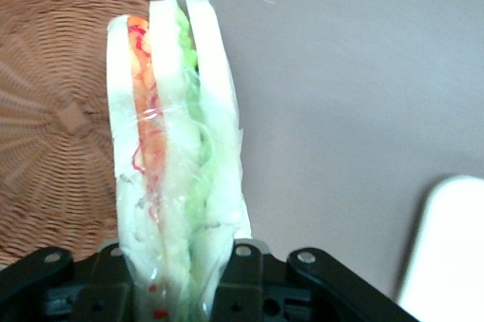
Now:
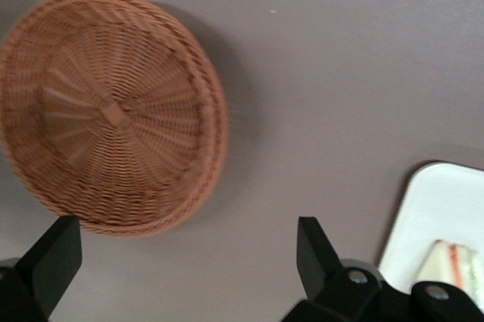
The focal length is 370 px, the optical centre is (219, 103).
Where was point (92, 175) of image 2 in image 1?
[36, 198]
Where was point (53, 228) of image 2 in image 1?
on the gripper
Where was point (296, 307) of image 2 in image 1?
on the gripper
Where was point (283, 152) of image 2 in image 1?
[279, 166]
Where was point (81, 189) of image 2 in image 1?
[18, 217]
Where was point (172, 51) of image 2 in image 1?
hidden
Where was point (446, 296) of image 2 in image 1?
on the gripper
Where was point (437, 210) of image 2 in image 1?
[460, 235]
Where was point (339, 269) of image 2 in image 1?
on the gripper
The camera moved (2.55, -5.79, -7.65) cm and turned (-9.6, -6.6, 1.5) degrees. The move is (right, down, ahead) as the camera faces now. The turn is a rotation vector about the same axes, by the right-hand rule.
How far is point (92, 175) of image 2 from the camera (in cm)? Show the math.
In image 1: (36, 198)
Lens distortion: small
With the camera's turn undone = (36, 198) rotated by (9.6, 6.6, -1.5) degrees = (92, 135)
Parallax in y = 135 - 175 = -40 px
Pixels from centre = 135 - 103 = 32 px
Depth = (focal length · move down - pixels from centre · move ahead) / parallax = (370 · (-5.79) - 32 · (-7.65)) / (-40) = (-2142.3 - (-244.8)) / (-40) = -1897.5 / (-40) = 47.4 cm
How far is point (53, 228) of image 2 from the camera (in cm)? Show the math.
In image 1: it moves with the camera, so can't triangulate
Depth by eye ≈ 13.4 cm
